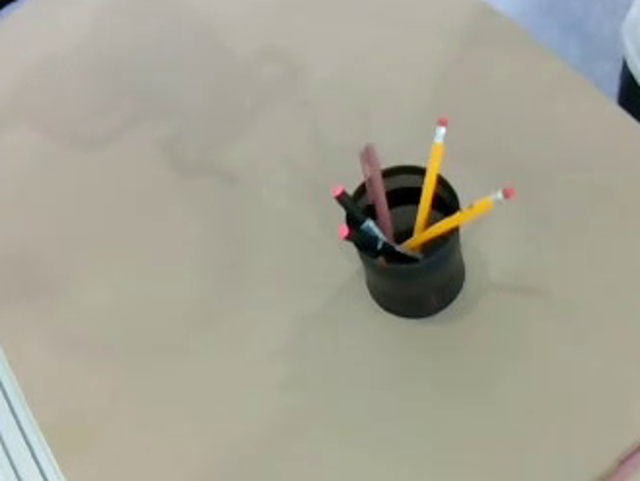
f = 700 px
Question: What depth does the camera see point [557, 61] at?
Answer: 0.652m

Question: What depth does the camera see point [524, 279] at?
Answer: 0.557m

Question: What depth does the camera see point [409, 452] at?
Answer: 0.513m

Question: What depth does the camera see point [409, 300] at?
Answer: 0.533m

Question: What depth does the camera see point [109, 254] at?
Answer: 0.663m

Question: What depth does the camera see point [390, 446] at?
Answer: 0.519m

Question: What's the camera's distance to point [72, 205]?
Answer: 0.703m

